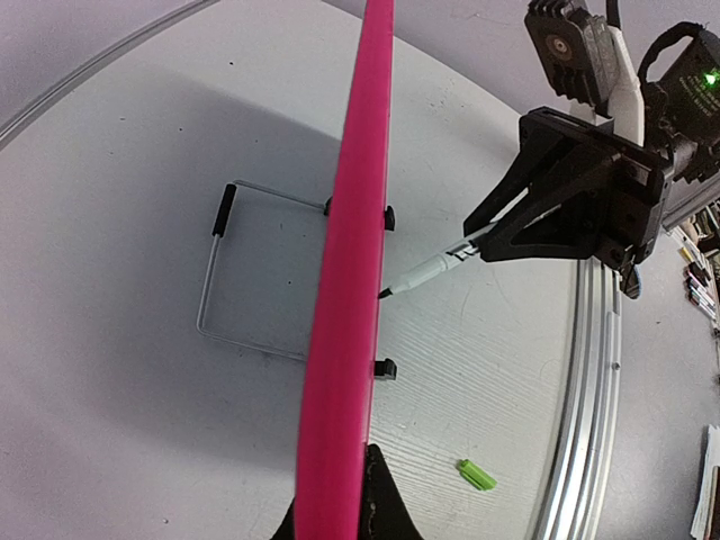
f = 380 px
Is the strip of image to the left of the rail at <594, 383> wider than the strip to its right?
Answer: Yes
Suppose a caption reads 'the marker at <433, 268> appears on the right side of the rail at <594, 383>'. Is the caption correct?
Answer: No
